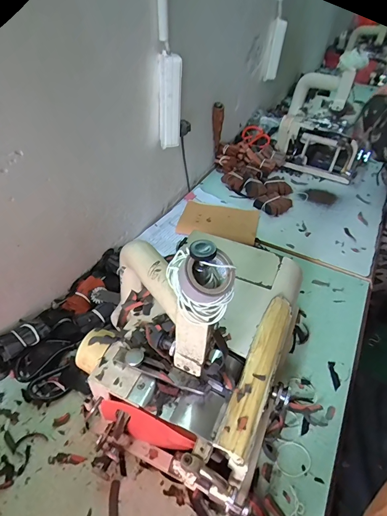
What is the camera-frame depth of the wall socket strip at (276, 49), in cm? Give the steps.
Edges: (282, 19), (268, 80)
Real span parallel to the image plane ~ 21.2 cm
Span in pixels = sqrt((282 - 268)**2 + (80 - 19)**2) = 63 px
Focal length ~ 320 px
Distance from the camera = focal length * real span / span in pixels = 320 * 21.2 / 63 = 107.7 cm
